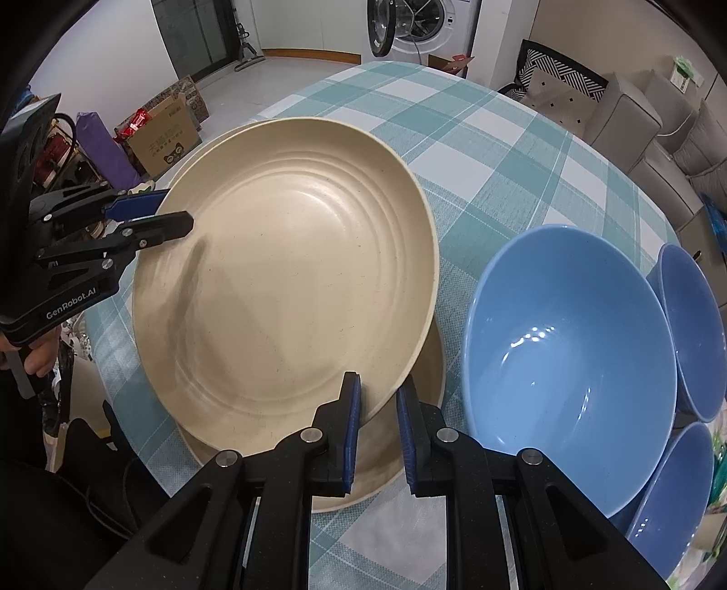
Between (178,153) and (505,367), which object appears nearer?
(505,367)

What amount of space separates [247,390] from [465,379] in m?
0.115

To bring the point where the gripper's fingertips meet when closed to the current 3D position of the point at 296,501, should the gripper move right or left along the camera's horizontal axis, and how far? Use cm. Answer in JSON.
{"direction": "left", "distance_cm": 2.0}

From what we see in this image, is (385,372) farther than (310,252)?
No

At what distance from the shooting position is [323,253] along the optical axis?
0.493 ft

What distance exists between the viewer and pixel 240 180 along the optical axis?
0.158m

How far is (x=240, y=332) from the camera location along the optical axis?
147 mm

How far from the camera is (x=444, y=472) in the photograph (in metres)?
0.067

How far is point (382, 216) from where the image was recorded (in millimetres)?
146

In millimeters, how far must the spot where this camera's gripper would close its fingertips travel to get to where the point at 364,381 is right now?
8

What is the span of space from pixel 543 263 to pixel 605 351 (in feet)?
0.303

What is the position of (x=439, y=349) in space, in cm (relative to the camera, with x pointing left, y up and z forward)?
(-3.9, -2.2, 16.9)

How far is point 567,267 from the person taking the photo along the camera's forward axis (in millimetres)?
148

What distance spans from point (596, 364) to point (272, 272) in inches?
9.30

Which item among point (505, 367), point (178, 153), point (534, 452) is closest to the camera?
point (534, 452)

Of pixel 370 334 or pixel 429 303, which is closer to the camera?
pixel 429 303

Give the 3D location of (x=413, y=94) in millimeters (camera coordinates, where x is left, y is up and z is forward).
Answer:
(-55, 336, 326)

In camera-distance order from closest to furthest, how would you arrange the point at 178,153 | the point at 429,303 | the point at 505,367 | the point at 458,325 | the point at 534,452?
1. the point at 534,452
2. the point at 429,303
3. the point at 505,367
4. the point at 458,325
5. the point at 178,153

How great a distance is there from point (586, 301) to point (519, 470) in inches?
6.17

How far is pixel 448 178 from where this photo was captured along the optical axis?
257 millimetres

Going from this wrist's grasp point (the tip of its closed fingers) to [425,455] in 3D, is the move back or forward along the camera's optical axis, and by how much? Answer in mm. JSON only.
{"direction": "back", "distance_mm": 57}

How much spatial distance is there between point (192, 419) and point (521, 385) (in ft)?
0.718

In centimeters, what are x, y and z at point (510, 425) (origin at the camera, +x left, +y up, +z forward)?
(-9.3, -7.9, 16.7)

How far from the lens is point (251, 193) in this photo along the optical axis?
0.158 meters

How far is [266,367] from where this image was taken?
142 mm

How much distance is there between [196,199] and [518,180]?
0.315 m

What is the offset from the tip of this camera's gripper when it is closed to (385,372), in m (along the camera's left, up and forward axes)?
(-0.003, 0.010, -0.006)
